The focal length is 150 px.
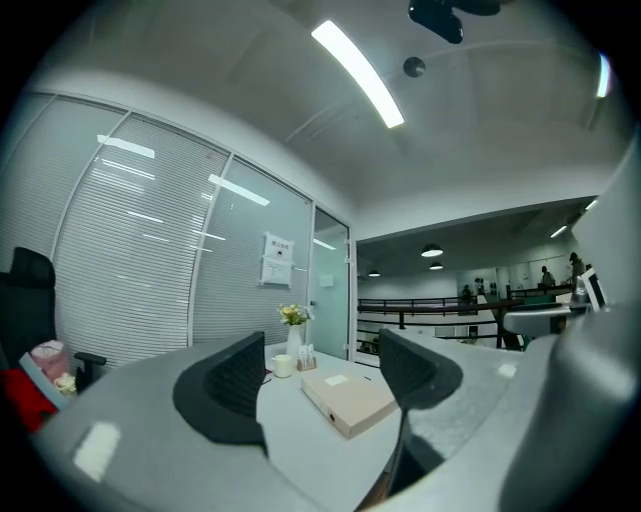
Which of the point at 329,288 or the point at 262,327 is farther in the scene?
the point at 329,288

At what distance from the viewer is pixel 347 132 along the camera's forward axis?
178.5 centimetres

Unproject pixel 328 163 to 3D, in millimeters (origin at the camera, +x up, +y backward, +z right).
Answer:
(1481, -2139, 107)

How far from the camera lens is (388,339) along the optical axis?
7.7 cm

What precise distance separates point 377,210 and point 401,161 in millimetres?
970

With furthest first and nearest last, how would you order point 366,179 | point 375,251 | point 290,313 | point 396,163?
point 375,251, point 366,179, point 396,163, point 290,313

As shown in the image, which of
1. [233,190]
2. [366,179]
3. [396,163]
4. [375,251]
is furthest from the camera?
[375,251]

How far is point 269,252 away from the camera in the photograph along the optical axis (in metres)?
1.311

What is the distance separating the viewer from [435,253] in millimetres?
2871

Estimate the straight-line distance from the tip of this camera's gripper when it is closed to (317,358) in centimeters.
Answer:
92.8

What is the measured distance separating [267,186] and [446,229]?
4522 mm

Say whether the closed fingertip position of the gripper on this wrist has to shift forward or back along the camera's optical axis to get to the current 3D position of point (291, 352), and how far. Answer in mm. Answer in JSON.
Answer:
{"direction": "forward", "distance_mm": 651}

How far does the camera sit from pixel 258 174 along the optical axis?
1297 mm

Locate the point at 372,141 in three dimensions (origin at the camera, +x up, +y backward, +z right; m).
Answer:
(1.776, -1.900, 0.774)

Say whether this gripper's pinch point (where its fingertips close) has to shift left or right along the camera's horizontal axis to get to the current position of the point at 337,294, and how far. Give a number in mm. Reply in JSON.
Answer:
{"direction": "right", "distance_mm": 239}

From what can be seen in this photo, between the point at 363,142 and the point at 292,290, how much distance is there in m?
2.333

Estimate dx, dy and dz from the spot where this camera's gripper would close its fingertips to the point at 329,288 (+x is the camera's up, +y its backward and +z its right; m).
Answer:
(-0.448, -2.306, 0.119)

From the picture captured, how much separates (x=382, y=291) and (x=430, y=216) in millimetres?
4478

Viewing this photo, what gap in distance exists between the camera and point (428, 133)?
1569 mm

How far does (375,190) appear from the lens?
2.423 metres

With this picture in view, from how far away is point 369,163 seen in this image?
2.296 metres

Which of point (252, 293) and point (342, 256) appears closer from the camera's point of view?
point (252, 293)

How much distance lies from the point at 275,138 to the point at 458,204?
95.63 inches

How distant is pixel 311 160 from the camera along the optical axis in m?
1.879

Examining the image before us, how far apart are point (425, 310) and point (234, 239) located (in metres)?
2.288

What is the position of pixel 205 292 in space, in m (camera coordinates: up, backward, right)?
(-0.243, -0.891, -0.804)

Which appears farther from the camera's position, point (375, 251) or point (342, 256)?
point (375, 251)
